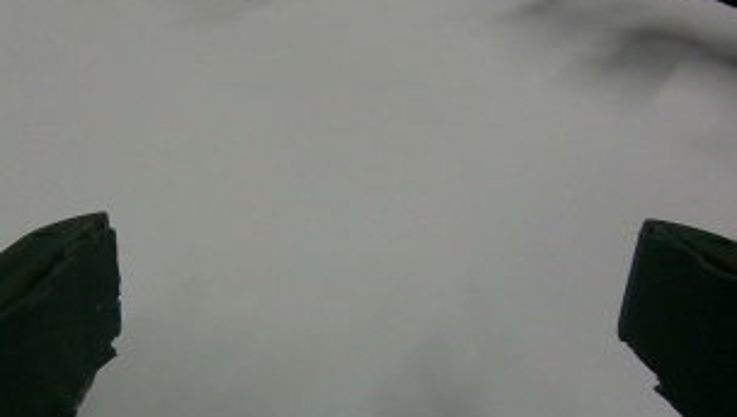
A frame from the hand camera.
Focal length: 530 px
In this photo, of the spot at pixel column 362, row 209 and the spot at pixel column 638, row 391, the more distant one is the spot at pixel column 362, row 209.
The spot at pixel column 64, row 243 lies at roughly 75 mm from the camera.
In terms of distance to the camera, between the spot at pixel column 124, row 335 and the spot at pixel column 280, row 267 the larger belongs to the spot at pixel column 280, row 267.
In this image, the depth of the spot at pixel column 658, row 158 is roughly 291 mm.
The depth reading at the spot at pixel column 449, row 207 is 223 mm.
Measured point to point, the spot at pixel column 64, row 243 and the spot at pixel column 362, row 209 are 142 mm apart.
